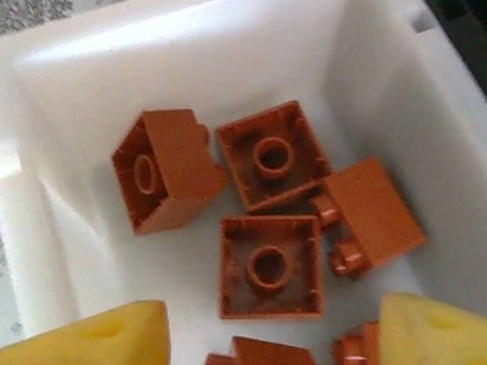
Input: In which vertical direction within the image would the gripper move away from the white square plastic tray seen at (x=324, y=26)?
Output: down
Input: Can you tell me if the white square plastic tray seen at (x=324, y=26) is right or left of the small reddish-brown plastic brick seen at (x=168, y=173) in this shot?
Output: right
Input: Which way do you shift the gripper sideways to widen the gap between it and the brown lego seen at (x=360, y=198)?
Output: left
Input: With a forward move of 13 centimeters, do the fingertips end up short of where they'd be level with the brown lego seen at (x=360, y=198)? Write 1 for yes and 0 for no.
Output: 0
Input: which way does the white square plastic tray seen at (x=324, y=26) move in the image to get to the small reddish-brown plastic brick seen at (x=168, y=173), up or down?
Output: down
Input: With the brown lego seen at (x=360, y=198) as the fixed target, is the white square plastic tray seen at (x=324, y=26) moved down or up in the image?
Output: down
